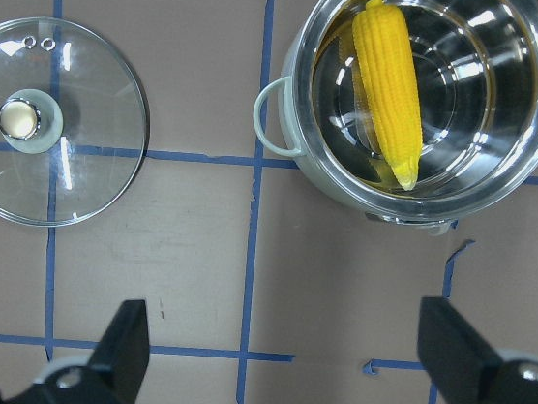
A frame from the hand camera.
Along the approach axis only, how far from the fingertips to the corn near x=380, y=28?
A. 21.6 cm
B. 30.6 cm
B
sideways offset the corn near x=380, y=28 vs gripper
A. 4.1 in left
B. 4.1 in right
B
